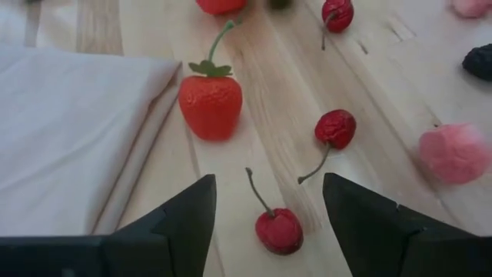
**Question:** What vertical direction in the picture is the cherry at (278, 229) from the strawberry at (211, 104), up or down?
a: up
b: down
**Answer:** b: down

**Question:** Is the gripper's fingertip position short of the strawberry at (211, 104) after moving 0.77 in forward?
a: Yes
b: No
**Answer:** a: Yes

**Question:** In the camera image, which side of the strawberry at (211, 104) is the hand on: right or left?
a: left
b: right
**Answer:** b: right

